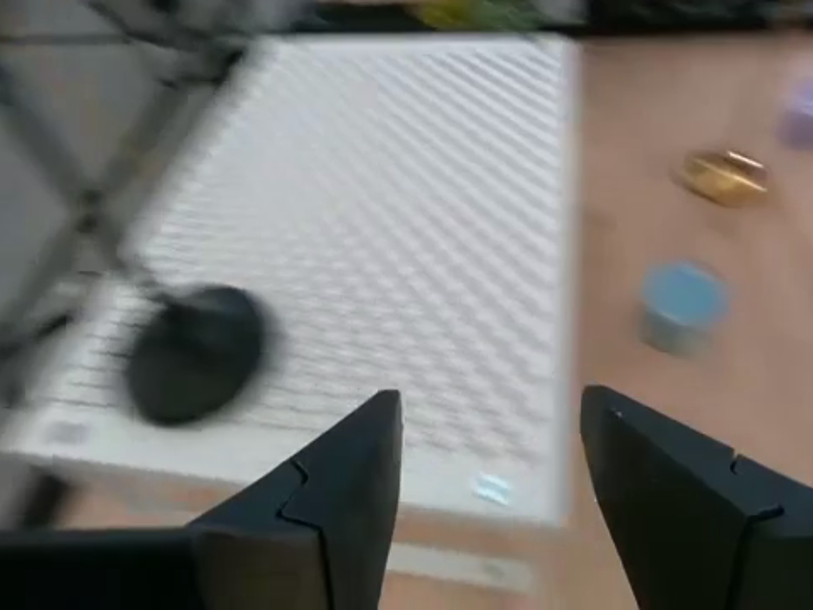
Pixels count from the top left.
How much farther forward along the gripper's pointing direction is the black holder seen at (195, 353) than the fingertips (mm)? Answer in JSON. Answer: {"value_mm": 103}
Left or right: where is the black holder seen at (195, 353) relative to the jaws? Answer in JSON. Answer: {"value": "left"}
